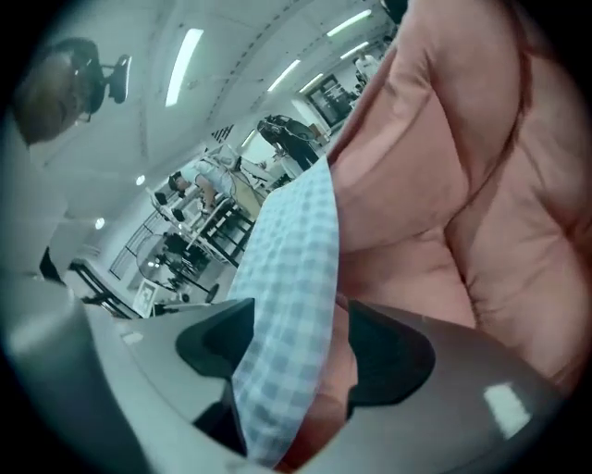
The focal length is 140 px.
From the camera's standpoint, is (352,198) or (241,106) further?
(241,106)

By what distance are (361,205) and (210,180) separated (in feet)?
4.844

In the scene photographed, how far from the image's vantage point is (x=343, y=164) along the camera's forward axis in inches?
8.26

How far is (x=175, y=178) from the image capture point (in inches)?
43.36

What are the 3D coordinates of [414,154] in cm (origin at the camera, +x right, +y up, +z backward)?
(15.4, 10.4, -13.9)

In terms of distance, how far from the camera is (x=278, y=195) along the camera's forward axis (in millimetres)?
327

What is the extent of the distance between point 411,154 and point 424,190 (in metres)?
0.055

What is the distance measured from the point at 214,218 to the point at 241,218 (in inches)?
18.50

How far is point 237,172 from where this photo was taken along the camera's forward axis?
1.300 meters

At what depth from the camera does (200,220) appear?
2.042 m

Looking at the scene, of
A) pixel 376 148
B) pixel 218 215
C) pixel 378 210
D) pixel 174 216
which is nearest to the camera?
pixel 376 148

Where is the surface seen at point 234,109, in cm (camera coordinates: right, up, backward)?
(-183.6, 344.8, -295.3)

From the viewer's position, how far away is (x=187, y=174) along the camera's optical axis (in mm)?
1100

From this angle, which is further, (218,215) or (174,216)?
(174,216)

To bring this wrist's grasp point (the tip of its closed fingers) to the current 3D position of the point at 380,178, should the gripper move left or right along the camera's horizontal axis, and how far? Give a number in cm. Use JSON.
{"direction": "right", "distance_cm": 12.3}

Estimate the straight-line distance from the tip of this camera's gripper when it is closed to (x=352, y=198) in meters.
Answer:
0.170

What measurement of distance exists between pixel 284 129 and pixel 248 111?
3242mm

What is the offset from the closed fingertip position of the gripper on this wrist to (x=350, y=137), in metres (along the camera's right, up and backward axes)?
(0.091, 0.209, -0.091)

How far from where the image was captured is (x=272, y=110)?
4096 millimetres

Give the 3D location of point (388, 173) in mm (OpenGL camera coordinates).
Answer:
(126, 82, -168)

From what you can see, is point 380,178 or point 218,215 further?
point 218,215

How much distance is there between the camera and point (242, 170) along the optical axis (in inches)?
56.41

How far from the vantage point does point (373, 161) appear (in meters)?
0.171

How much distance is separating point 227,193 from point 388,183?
4.869 ft

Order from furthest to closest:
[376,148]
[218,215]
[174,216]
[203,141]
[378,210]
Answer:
[203,141], [174,216], [218,215], [378,210], [376,148]

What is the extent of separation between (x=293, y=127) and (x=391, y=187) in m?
2.340
